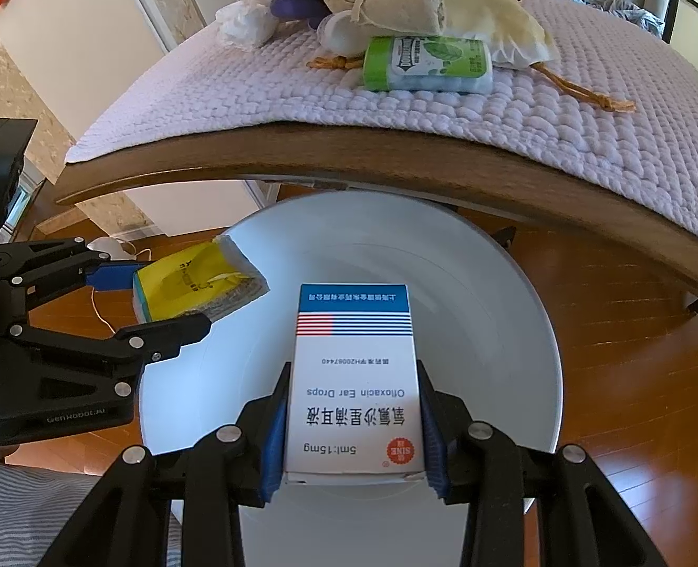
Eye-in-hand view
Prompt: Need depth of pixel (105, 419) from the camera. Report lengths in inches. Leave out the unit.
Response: 3.7

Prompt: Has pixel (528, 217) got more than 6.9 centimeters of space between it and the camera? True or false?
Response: True.

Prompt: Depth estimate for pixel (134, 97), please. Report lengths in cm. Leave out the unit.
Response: 26.0

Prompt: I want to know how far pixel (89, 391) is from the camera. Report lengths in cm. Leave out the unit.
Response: 9.1

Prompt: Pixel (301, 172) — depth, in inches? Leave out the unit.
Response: 5.4

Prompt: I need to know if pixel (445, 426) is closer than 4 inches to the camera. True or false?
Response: True.

